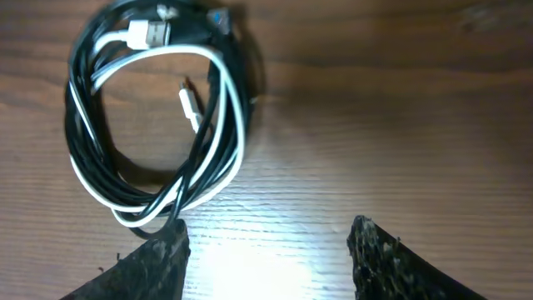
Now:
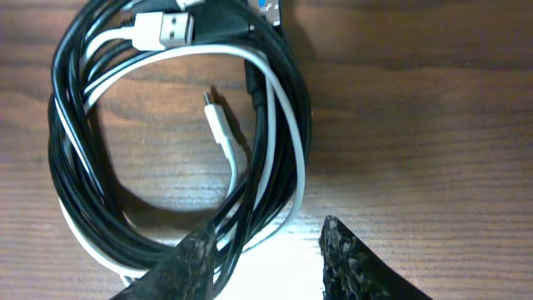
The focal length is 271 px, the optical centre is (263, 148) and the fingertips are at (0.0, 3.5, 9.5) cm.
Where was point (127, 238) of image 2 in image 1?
[120, 187]
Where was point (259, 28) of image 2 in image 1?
[213, 35]
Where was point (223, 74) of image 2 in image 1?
[194, 67]
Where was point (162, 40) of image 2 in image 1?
[148, 42]
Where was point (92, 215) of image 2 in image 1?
[95, 171]
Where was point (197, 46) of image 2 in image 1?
[173, 47]
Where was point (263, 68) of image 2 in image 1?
[219, 65]
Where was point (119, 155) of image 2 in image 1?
[116, 128]
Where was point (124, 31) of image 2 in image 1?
[121, 34]
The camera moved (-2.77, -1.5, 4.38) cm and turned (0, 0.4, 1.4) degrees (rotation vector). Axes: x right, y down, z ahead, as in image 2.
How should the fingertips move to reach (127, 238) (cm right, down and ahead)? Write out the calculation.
Same point in image 1: (120, 187)
Lens distortion: small
With the camera's turn undone = (120, 187) rotated by (0, -0.4, -1.4) degrees = (119, 191)
Disparity in y = 191 - 238 = -47 px
Pixels from centre = 191 - 148 = 43 px
Depth = (focal length × move down - pixels from centre × move ahead) / disparity = (271 × (-1.5) - 43 × 4.38) / (-47) = (-406.5 - 188.34) / (-47) = -594.84 / (-47) = 12.7 cm
Right of the camera = (x - centre x) × depth / focal length = (127 - 263) × 12.7 / 271 = -6.4 cm
Down from the camera = (y - centre y) × depth / focal length = (238 - 148) × 12.7 / 271 = 4.2 cm
From the fingertips = (right, down, depth) - fingertips = (-6.4, 4.2, 12.7) - (0.0, 3.5, 9.5) = (-6.4, 0.7, 3.2) cm
Between the fingers? no
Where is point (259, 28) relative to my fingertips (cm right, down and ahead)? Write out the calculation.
Same point in image 1: (213, 35)
Lens distortion: small
With the camera's turn undone = (213, 35) rotated by (0, -0.4, -1.4) degrees = (208, 36)
Disparity in x = 208 - 259 = -51 px
Pixels from centre = 208 - 263 = -55 px
Depth = (focal length × move right - pixels from centre × move ahead) / disparity = (271 × (-2.77) - (-55) × 4.38) / (-51) = (-750.67 - (-240.9)) / (-51) = -509.77 / (-51) = 10.0 cm
Right of the camera = (x - centre x) × depth / focal length = (259 - 263) × 10.0 / 271 = -0.1 cm
Down from the camera = (y - centre y) × depth / focal length = (28 - 148) × 10.0 / 271 = -4.4 cm
From the fingertips = (right, down, depth) - fingertips = (-0.1, -4.4, 10.0) - (0.0, 3.5, 9.5) = (-0.1, -7.9, 0.5) cm
Between the fingers? no
